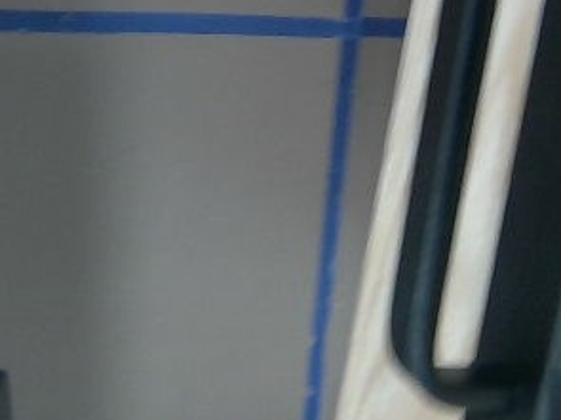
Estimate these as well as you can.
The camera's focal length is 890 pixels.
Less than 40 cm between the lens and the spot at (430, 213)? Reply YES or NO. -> YES.
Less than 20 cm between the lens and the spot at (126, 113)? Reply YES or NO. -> NO.
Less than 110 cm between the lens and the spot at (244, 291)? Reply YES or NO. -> YES.
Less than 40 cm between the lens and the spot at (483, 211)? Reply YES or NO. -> YES.
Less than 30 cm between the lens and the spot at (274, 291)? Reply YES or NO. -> NO.
